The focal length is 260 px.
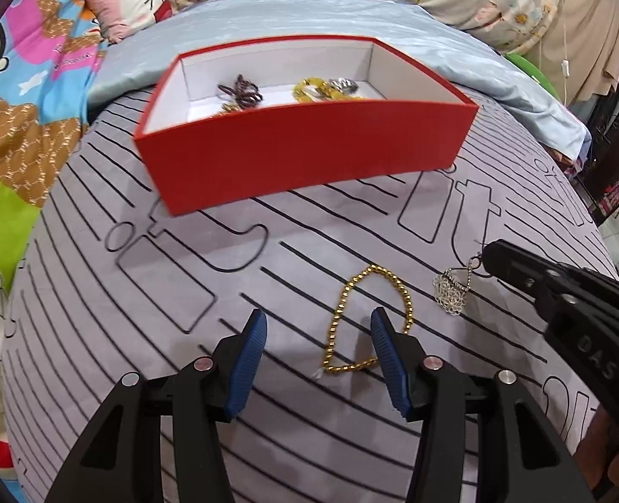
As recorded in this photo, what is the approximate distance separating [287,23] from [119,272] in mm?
494

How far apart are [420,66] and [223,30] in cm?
36.7

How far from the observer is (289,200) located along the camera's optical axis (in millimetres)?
168

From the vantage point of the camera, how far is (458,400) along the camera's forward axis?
0.184 feet

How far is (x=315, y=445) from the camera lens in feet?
0.326

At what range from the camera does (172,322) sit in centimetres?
12.5

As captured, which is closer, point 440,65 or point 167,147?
point 167,147

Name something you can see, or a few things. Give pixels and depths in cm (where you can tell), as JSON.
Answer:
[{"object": "silver filigree pendant", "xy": [451, 294], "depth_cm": 14.0}, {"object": "bed", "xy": [147, 292], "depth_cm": 13.2}, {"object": "red box", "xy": [309, 161], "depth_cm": 15.3}, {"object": "gold bead bracelet", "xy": [408, 307]}, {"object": "yellow bead bracelet", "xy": [311, 91]}]

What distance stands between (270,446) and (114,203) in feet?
0.655

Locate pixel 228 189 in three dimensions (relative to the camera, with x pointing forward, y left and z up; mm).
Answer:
(155, 51, 39)

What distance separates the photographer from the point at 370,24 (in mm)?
400

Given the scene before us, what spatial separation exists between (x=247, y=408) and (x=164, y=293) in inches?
3.08

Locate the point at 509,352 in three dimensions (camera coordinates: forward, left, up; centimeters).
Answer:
(11.9, -12.4, -6.5)

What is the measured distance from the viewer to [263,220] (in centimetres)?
16.0

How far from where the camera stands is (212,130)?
0.116 metres

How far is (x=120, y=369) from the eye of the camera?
0.351ft

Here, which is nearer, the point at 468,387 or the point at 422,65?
the point at 468,387
